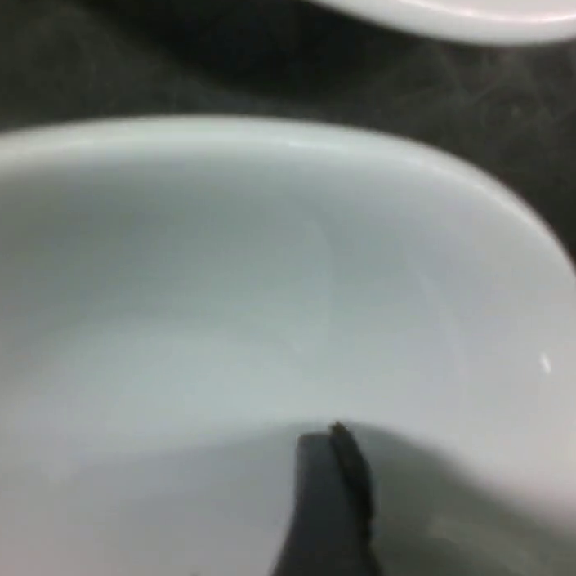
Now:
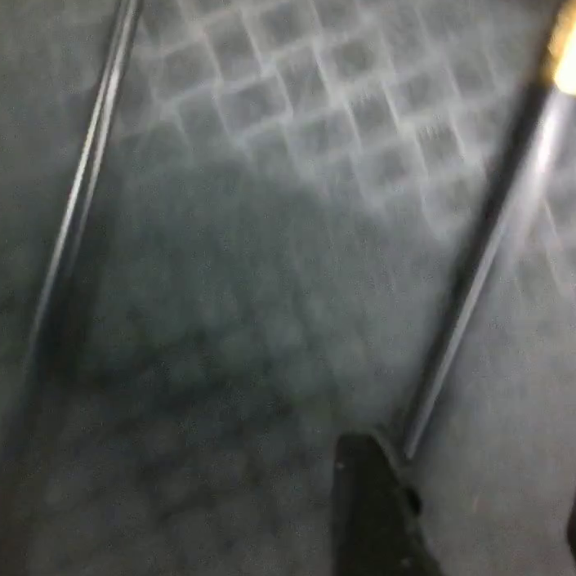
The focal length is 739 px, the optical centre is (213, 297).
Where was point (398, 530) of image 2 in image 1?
on the gripper
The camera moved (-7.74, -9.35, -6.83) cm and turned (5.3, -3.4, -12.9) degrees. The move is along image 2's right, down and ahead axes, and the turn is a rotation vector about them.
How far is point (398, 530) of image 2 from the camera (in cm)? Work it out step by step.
Match in image 1: it moves with the camera, so can't triangulate
Depth by eye ≈ 8.7 cm
